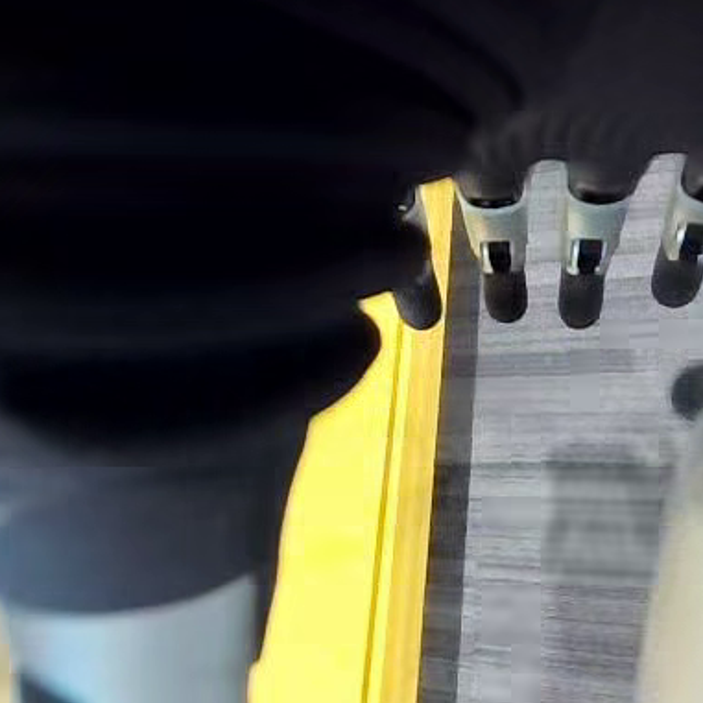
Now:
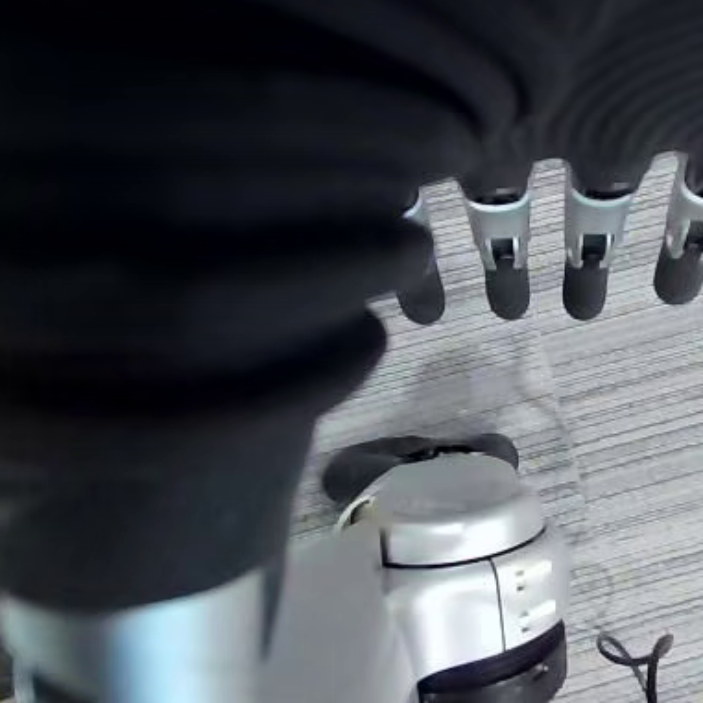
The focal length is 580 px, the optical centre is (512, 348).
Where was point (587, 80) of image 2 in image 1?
on the gripper
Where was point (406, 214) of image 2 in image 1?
on the gripper
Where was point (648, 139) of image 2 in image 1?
on the gripper
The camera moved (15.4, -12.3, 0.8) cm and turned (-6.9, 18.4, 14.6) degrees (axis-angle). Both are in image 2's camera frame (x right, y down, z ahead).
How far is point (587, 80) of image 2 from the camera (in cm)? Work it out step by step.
Same point in image 1: it moves with the camera, so can't triangulate
Depth by eye ≈ 7.1 cm
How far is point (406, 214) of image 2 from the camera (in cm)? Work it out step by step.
Same point in image 1: it moves with the camera, so can't triangulate
Depth by eye ≈ 7.3 cm
